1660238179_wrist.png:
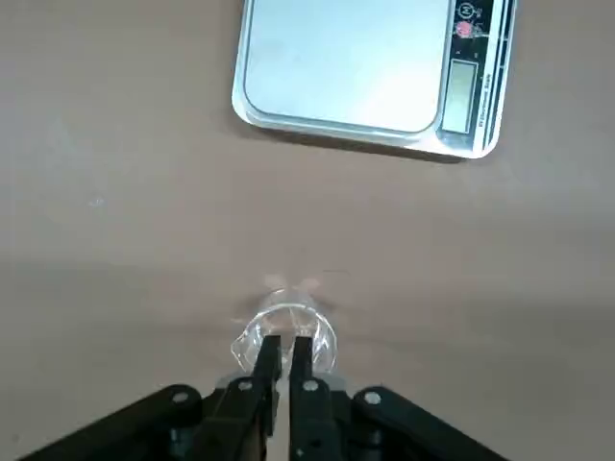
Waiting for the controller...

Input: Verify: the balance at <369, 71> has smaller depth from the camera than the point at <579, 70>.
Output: Yep
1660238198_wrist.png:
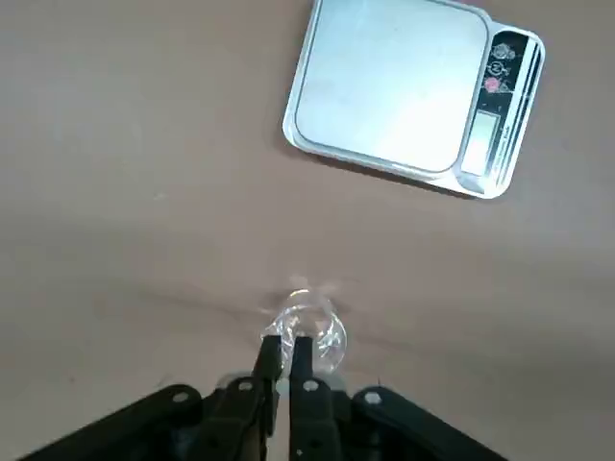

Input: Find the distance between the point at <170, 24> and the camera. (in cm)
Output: 33.0
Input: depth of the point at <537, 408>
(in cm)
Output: 35.8
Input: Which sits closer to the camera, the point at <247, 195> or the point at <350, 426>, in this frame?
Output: point at <350, 426>
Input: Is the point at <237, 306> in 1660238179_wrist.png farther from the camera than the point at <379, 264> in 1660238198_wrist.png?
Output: Nope
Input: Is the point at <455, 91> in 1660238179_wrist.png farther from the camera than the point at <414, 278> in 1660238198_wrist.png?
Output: Nope
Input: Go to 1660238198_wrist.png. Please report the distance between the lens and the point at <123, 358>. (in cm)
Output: 34.8
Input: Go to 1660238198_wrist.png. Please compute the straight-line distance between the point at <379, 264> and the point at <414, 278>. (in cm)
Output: 3.5
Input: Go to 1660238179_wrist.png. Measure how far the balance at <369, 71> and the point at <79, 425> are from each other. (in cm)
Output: 34.8
